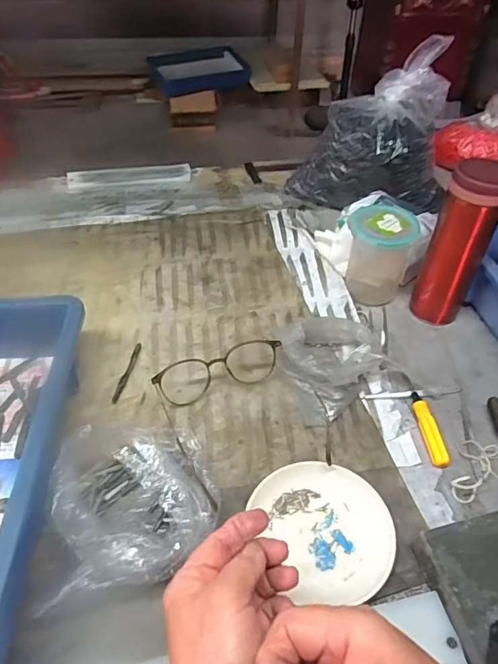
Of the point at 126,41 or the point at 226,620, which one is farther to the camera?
the point at 126,41

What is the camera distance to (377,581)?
0.381 metres

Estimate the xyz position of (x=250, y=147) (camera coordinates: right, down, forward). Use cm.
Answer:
(0.8, -92.2, 250.3)

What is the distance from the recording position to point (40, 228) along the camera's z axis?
0.713 metres

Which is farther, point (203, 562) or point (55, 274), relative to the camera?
point (55, 274)

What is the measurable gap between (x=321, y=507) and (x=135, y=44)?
255.5 cm

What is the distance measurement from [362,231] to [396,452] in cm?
24.5

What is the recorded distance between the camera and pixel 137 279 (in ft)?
2.133

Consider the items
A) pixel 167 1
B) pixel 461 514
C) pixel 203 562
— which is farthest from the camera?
pixel 167 1

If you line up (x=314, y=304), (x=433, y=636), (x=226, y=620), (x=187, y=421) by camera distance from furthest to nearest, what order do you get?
(x=314, y=304) → (x=187, y=421) → (x=433, y=636) → (x=226, y=620)

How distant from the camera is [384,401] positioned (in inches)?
20.72

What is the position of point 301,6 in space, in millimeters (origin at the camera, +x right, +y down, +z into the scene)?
(221, -1368, 2098)

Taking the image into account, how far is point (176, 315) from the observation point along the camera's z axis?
1.993ft

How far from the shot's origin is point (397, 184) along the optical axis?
72.8 cm

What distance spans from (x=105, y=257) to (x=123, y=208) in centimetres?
11.8

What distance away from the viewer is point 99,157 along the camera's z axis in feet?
8.012

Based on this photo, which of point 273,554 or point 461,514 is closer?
point 273,554

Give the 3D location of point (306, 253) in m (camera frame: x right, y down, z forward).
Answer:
(0.080, -0.109, 0.698)

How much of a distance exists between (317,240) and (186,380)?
28.5cm

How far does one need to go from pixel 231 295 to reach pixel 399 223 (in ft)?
0.719

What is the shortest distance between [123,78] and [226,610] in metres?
2.787

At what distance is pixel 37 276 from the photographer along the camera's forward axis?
646 millimetres

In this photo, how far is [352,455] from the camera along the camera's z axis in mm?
476
